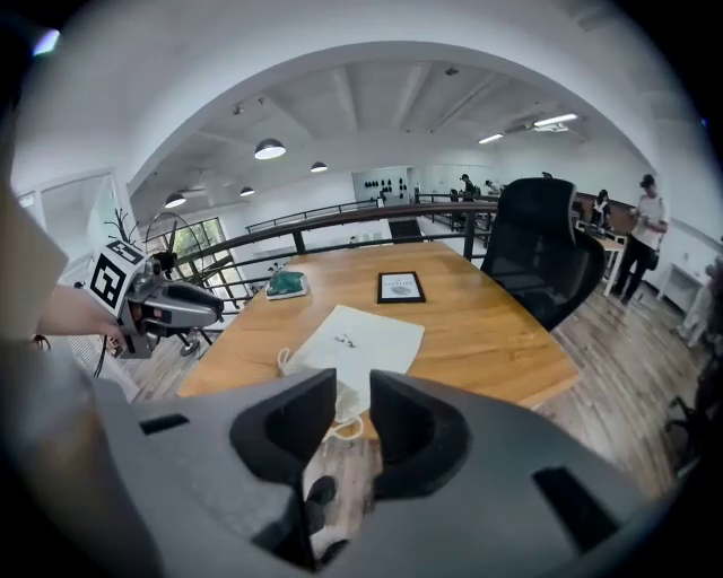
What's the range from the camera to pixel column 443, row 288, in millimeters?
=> 549 millimetres
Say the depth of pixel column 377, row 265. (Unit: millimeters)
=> 792 millimetres
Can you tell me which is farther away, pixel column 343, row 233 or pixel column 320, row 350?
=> pixel column 343, row 233
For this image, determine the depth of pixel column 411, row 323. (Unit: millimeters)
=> 432 millimetres
